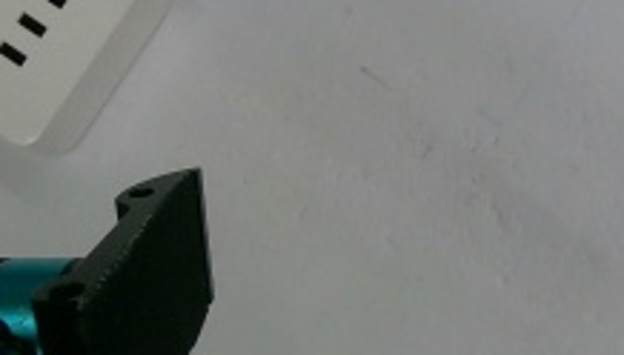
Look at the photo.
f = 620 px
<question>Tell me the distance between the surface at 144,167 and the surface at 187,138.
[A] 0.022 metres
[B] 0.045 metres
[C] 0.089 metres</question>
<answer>A</answer>
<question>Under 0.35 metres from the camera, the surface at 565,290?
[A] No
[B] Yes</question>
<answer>B</answer>
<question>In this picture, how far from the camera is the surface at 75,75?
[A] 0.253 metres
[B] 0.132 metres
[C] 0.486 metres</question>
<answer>A</answer>
